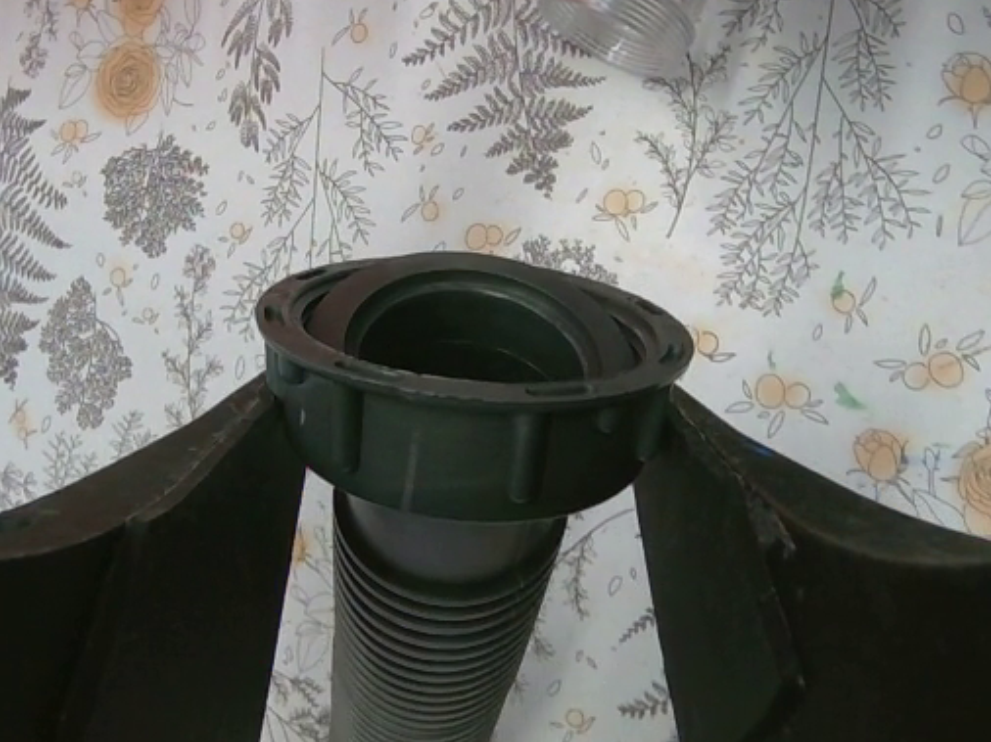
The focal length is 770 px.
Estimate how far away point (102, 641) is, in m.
0.07
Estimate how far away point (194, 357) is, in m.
0.37
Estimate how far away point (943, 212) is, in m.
0.28
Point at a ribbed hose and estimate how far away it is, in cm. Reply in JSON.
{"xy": [425, 654], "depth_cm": 12.7}
